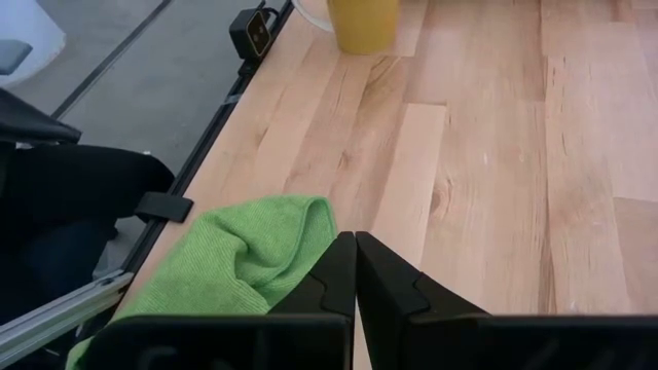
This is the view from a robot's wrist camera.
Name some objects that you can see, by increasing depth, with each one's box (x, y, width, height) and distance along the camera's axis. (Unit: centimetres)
1. green cloth: [113, 195, 224, 126]; 26.5 cm
2. yellow mug: [292, 0, 107, 54]; 39.0 cm
3. black electronic device: [229, 1, 50, 61]; 41.6 cm

